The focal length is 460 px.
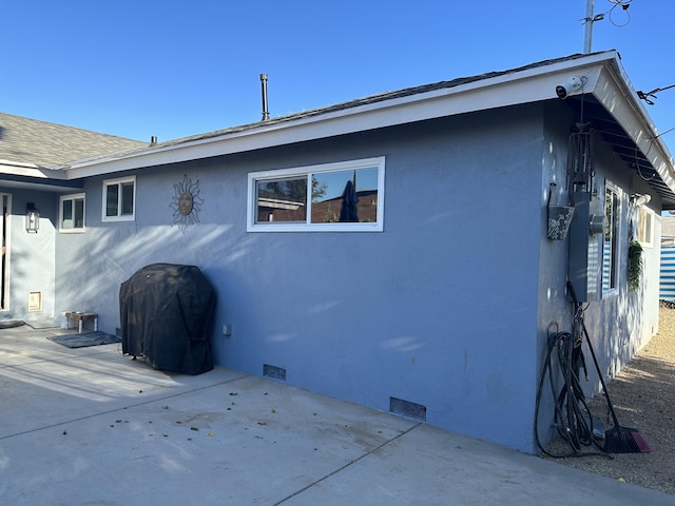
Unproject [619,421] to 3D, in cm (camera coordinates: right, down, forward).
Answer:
(290, 173, 476)

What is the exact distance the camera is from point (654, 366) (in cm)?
739

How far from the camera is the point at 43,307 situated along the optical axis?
9.27m

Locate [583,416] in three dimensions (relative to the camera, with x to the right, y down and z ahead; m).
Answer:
(2.25, 1.50, 4.23)

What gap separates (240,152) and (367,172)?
182cm

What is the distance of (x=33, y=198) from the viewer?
9.08m

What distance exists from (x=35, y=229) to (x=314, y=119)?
725 cm

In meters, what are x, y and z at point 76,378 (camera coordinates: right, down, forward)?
(-3.04, 1.47, 5.39)

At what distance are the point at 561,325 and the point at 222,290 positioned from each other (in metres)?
4.13

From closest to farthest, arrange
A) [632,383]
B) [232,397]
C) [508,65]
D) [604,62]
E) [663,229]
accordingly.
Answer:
[604,62] → [508,65] → [232,397] → [632,383] → [663,229]

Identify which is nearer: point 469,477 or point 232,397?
point 469,477

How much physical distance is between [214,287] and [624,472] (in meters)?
4.93

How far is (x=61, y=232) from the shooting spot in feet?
30.3

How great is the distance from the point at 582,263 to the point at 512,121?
1579 millimetres

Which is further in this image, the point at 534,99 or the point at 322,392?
the point at 322,392

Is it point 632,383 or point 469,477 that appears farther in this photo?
point 632,383

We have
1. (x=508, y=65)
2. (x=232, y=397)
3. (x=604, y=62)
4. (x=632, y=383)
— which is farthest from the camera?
(x=632, y=383)

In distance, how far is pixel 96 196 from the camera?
8.41 meters

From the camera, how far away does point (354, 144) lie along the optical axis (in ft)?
15.9

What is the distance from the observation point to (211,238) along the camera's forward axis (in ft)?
21.0

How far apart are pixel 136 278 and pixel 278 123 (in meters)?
3.01

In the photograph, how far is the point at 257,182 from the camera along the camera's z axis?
19.3 ft

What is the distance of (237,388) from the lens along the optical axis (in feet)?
17.3
